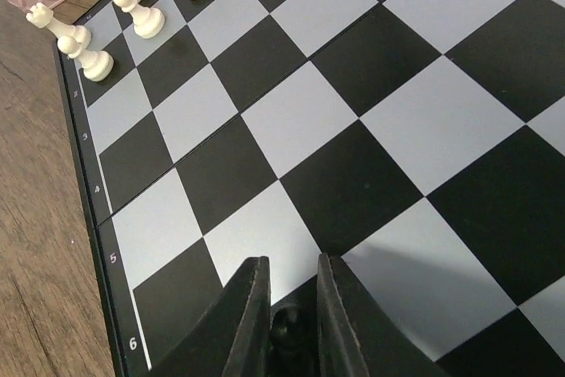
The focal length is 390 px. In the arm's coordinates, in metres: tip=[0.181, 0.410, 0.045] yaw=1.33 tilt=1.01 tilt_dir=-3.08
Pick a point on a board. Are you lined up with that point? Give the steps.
Board: pixel (378, 95)
Going straight down, the gripper lands at: (312, 289)
Offset right in the picture ≈ 0.024 m
Offset up in the picture ≈ 0.055 m
Picture right, in the arm's axes = (cos(yaw), sin(yaw)) = (cos(1.33), sin(1.33)) = (0.238, 0.971)
Picture up, in the arm's axes = (-sin(yaw), cos(yaw)) = (-0.971, 0.238)
Move = offset right × picture right + offset up × picture up = 0.024 × (0.238, 0.971) + 0.055 × (-0.971, 0.238) = (-0.048, 0.036) m
Goal = tip + move = (0.181, 0.410) + (-0.048, 0.036) = (0.133, 0.446) m
Length of the move = √((-0.048)² + 0.036²) = 0.060 m
Lined up (within 0.02 m)? 0.060 ≥ 0.02, so no
